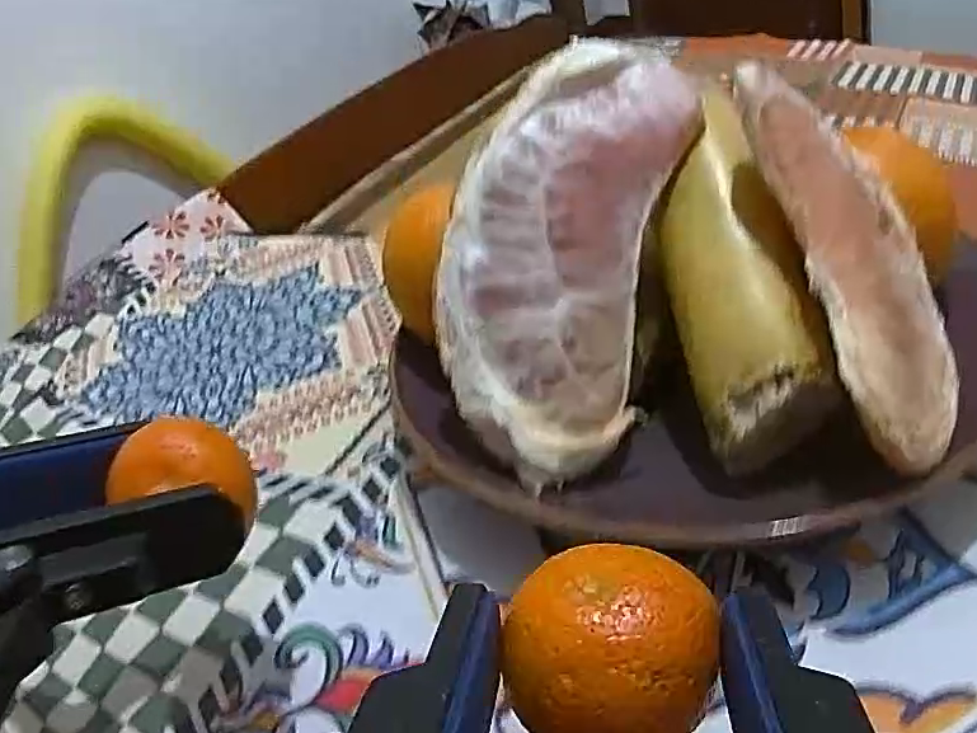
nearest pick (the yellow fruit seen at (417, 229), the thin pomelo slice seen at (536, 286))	the thin pomelo slice
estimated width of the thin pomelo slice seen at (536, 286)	5.0 centimetres
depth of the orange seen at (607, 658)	11.0 centimetres
